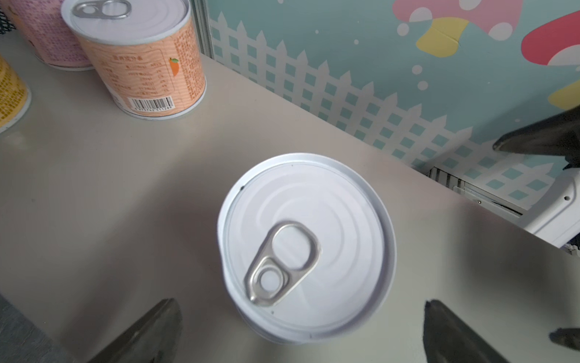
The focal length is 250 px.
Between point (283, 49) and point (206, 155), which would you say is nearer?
point (206, 155)

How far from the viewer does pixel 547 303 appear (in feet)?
0.531

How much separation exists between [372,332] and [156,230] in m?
0.143

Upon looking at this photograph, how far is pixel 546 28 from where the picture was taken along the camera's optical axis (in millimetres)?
366

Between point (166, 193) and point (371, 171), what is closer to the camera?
point (166, 193)

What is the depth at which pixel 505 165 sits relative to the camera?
0.565m

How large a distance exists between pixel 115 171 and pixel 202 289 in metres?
0.099

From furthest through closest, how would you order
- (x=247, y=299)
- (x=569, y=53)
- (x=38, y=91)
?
(x=569, y=53), (x=38, y=91), (x=247, y=299)

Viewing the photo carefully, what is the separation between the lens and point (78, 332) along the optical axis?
0.426 ft

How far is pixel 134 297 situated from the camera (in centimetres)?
14.0

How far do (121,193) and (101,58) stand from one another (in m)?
0.081

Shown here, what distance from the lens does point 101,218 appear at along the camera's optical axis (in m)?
0.158

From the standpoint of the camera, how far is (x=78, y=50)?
0.201 metres

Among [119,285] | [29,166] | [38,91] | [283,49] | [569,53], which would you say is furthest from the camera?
[283,49]

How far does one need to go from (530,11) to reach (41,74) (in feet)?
2.042

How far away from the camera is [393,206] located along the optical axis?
0.607 feet

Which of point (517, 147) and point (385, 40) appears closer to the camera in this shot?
point (517, 147)

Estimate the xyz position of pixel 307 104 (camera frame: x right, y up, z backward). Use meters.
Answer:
(0.054, 0.211, -0.714)

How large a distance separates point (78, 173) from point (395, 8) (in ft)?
1.732

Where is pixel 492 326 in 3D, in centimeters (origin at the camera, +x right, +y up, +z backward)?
(12.7, -8.5, -15.1)

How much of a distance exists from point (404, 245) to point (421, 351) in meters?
0.058

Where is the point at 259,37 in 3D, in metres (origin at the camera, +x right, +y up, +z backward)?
(-0.079, 0.347, -0.629)

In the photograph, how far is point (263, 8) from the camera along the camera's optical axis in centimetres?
56.7
